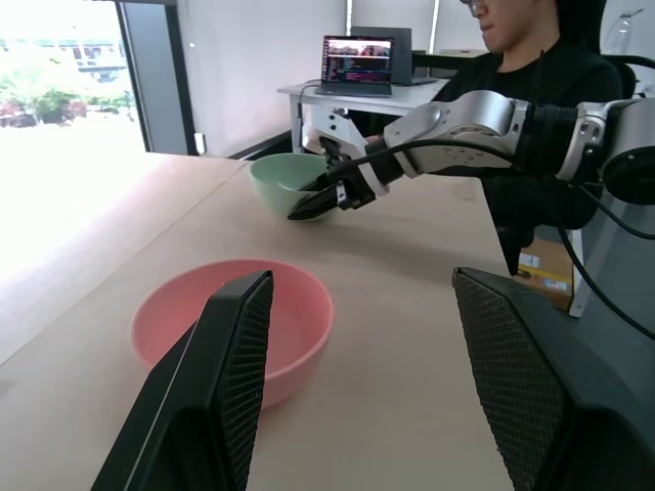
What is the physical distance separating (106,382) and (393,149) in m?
0.296

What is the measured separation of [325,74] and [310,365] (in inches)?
61.94

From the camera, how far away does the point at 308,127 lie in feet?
1.348

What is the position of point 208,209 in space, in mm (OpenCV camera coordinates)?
(-154, -50, 525)

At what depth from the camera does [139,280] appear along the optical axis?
385 mm

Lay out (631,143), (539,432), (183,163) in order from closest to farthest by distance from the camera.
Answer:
1. (539,432)
2. (631,143)
3. (183,163)

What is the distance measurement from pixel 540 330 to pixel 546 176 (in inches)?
12.61

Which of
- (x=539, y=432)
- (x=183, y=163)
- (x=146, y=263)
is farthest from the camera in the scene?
(x=183, y=163)

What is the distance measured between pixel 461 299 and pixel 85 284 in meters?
0.378

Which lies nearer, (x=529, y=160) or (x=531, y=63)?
(x=529, y=160)

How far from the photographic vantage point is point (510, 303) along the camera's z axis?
2.92 inches

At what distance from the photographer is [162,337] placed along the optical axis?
0.935 feet

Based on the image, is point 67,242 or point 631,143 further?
point 67,242

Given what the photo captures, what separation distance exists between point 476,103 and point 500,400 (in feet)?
1.023

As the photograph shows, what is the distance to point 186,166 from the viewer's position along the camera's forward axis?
68.6 centimetres

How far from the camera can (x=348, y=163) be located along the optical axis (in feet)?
1.315

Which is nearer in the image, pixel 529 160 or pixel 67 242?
pixel 529 160

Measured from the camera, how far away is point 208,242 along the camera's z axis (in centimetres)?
44.8

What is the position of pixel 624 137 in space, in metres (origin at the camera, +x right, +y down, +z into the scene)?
(0.216, -0.080, 0.291)

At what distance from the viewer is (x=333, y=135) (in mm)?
403

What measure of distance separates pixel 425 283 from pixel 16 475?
1.035ft

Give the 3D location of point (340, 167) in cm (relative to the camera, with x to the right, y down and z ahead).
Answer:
(1.3, -8.0, 40.5)

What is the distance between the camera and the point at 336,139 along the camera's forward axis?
1.334ft
